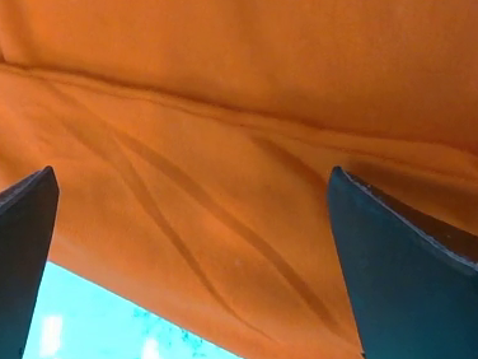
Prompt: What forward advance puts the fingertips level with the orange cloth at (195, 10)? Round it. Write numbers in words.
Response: eight centimetres

